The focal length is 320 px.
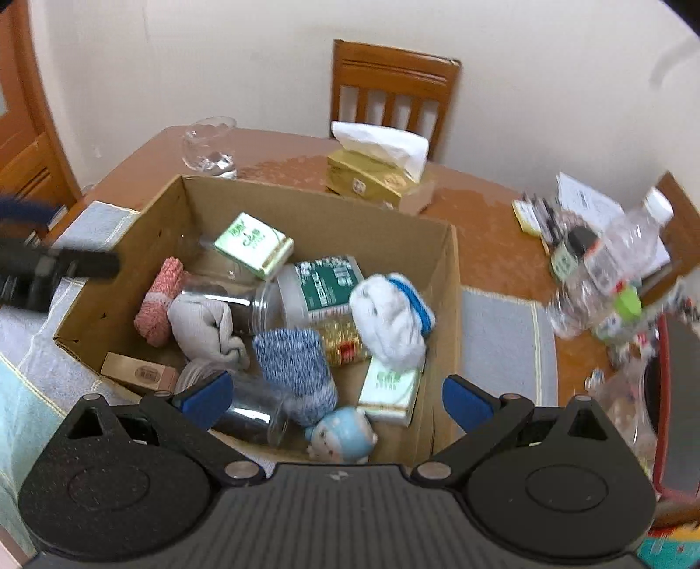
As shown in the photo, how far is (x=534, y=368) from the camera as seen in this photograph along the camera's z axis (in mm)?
312

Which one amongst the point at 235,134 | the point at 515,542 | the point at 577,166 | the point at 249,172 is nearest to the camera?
the point at 515,542

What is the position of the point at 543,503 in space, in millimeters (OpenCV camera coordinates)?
(36, 36, 40)

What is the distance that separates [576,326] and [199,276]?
451 mm

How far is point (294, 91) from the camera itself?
0.96 m

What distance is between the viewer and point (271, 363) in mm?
232

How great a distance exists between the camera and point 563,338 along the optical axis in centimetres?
34.4

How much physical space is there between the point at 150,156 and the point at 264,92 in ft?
2.15

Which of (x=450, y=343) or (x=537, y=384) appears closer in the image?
(x=450, y=343)

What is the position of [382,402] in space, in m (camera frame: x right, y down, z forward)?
(0.036, 0.086, 0.259)

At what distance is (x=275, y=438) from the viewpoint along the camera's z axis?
0.22 m

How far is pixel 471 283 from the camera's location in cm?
38.4

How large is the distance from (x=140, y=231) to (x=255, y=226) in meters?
0.12

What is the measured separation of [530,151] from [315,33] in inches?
32.13

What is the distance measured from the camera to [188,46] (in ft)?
2.75

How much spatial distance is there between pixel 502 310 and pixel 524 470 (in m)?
0.34

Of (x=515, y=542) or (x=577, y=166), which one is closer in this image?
(x=515, y=542)

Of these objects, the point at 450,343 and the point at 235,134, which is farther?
the point at 235,134

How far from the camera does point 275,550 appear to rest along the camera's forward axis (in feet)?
0.12

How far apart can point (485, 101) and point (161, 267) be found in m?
1.03

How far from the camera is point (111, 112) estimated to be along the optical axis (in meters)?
1.11

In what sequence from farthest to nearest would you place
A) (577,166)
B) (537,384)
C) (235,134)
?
1. (577,166)
2. (235,134)
3. (537,384)

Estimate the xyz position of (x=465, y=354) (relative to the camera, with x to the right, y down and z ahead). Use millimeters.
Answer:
(132, 58, 321)
